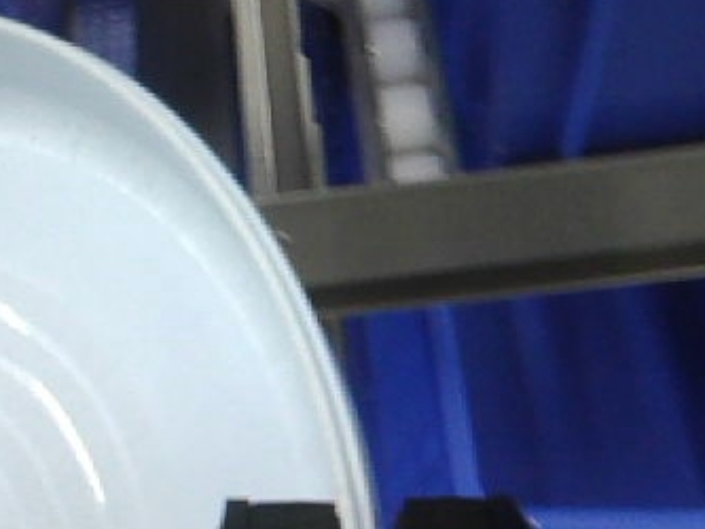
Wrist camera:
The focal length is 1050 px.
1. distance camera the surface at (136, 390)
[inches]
Depth: 5.7 inches.
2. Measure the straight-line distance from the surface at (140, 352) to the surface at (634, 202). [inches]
~12.1 inches
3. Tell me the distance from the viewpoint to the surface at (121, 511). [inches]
Around 5.7 inches.
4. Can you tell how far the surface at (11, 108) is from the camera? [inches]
Roughly 6.0 inches from the viewpoint.
